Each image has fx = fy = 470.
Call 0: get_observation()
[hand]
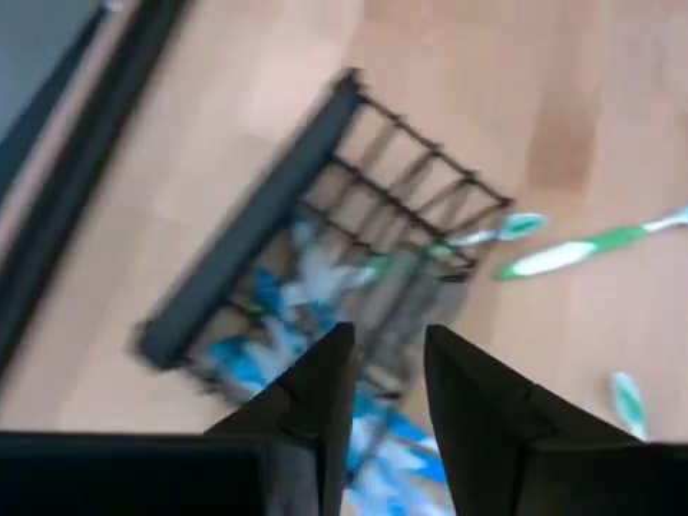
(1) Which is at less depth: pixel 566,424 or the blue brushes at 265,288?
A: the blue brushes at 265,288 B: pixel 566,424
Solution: B
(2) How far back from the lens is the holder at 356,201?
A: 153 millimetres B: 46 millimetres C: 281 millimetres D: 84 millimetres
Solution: C
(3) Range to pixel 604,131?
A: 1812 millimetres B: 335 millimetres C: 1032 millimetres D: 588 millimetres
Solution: B
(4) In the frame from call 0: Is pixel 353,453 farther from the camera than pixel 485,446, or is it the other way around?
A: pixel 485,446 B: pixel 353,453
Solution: B
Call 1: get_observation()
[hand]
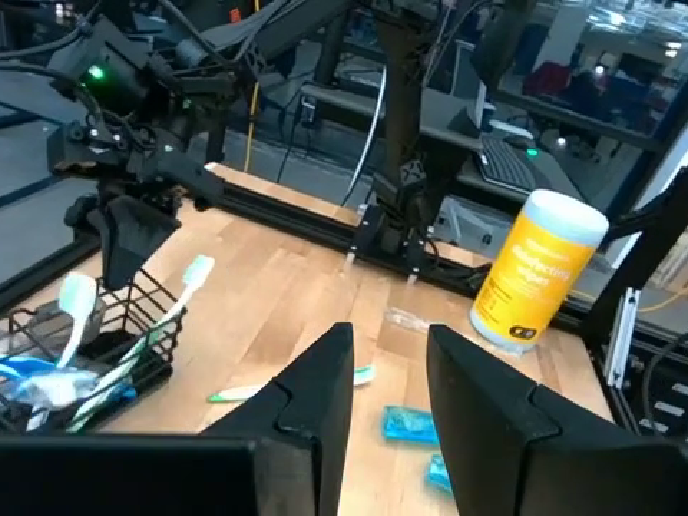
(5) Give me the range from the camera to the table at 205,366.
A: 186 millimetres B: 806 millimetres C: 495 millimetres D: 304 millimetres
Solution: C
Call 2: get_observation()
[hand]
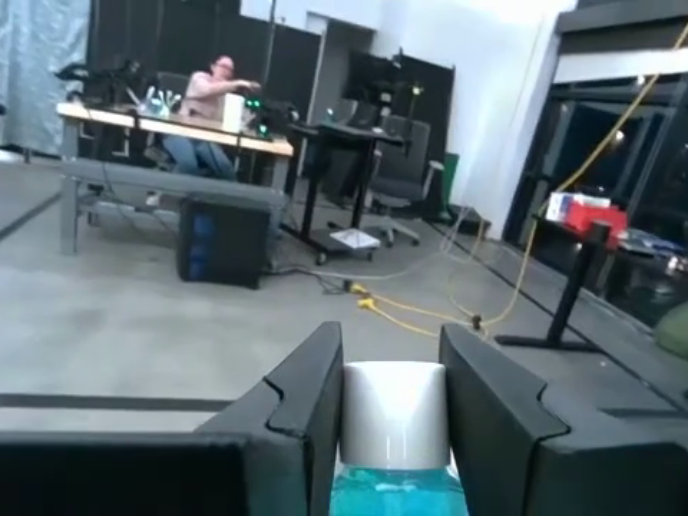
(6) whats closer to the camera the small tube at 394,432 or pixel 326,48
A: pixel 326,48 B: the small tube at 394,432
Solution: B
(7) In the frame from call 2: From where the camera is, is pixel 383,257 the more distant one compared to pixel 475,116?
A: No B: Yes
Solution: A
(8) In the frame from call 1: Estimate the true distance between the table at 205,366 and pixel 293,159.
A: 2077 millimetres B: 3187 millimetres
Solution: B
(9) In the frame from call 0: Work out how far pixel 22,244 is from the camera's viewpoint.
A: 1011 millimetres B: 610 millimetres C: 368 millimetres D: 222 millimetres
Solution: D
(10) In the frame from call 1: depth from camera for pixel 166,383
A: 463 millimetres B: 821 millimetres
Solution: A
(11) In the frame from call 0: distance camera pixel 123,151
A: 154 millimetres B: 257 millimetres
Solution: B
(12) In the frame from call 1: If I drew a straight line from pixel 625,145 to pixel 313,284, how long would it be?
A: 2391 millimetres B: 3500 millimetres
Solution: B
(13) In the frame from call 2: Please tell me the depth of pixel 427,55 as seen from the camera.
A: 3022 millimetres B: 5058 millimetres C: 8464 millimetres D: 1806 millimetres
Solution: B
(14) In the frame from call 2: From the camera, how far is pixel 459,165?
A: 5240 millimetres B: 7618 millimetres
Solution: A
